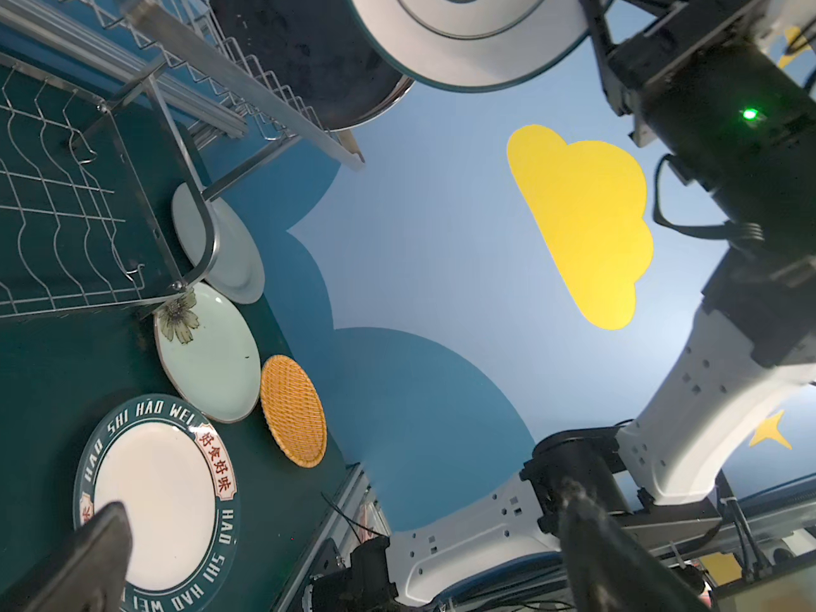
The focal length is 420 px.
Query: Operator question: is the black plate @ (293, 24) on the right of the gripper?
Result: no
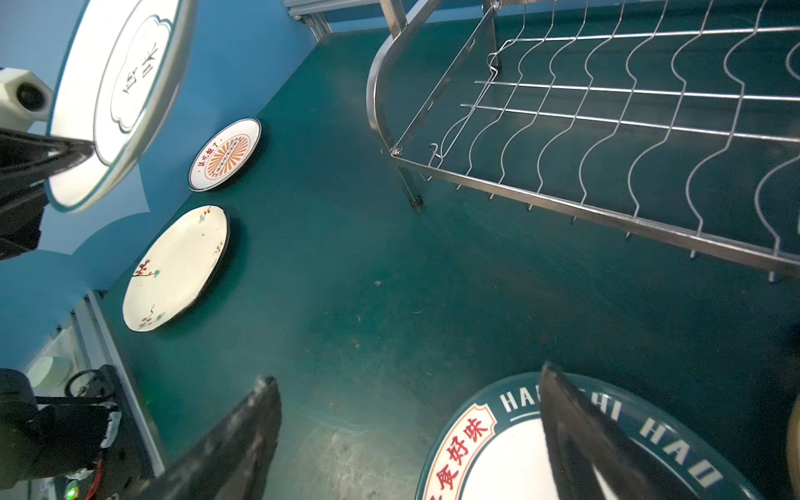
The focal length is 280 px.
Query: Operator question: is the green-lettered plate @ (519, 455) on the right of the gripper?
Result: yes
